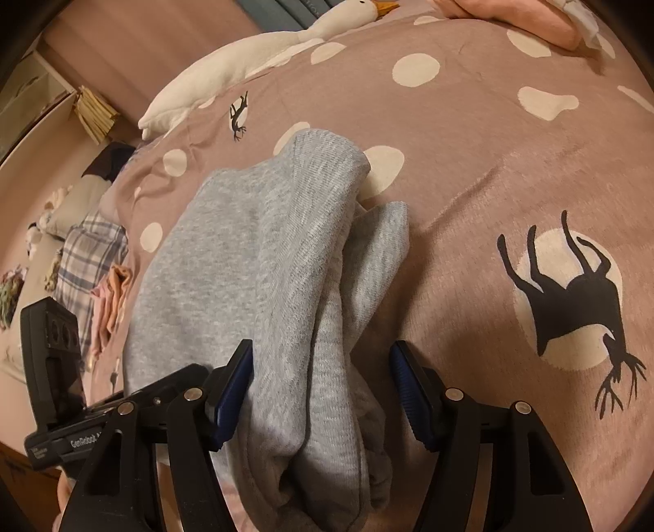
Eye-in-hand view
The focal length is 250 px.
Prompt: Measured from the camera, is pixel (538, 250) farther than pixel (180, 245)?
Response: No.

Prompt: What's the camera's distance to pixel (351, 265)? Answer in mm.
Response: 87 millimetres.

Prompt: Is pixel (231, 307) nearer than 340 millimetres to the camera or not?
Response: Yes.

Prompt: Let me know whether pixel (462, 184) is farther from the camera than 90 millimetres.
Response: Yes.

Prompt: Roughly how far is pixel (351, 265) from pixel (538, 250) in the actual scene? Answer in mm.
Response: 96 millimetres.

Prompt: Is pixel (430, 170) more remote from the camera than pixel (148, 101)?
Response: No.

